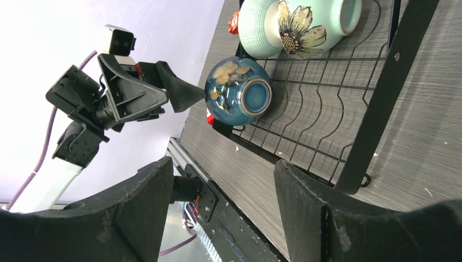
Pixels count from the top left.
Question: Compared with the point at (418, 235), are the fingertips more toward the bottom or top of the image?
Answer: The fingertips are closer to the top edge than the point at (418, 235).

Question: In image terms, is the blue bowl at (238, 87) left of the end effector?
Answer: no

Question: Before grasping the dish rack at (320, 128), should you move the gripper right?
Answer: yes

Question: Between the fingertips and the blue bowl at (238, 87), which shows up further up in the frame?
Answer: In the frame, the blue bowl at (238, 87) appears further up.

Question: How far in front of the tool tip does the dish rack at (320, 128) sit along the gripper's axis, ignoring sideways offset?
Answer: About 14.6cm, forward only.

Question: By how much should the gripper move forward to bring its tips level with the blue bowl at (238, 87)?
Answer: 20.3cm in the pointing direction.

